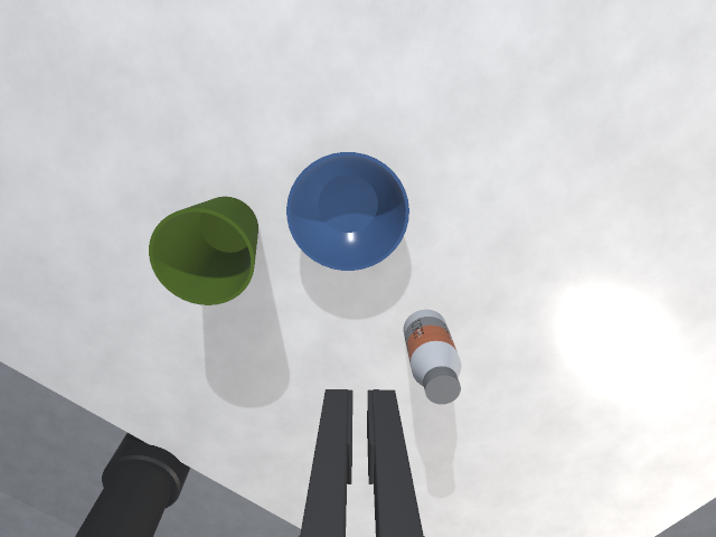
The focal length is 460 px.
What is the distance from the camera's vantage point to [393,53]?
1.233 ft

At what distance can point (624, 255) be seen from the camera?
0.450 m

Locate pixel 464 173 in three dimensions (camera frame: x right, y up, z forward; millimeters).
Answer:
(97, 86, 416)

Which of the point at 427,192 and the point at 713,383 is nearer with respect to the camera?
the point at 427,192

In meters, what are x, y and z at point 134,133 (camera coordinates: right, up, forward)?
(-0.193, 0.117, 0.397)

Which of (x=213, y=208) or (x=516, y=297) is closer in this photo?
(x=213, y=208)

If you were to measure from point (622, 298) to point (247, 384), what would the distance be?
1.325ft

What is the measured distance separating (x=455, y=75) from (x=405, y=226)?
5.20 inches

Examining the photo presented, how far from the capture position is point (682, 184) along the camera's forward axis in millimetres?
423

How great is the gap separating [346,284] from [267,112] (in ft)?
0.576

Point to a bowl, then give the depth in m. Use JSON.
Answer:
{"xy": [347, 210], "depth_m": 0.423}

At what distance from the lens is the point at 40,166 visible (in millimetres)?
407

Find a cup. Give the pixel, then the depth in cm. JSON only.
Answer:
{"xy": [206, 251], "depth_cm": 42.4}

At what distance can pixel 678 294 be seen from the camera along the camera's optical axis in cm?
46.8

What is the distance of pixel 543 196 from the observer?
0.425 m

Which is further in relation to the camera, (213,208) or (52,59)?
(52,59)

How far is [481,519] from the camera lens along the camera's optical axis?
0.590 meters

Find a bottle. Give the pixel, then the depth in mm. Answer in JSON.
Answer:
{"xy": [433, 356], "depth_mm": 399}

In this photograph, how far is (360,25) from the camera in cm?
36.8

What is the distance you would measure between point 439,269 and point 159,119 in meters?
0.287
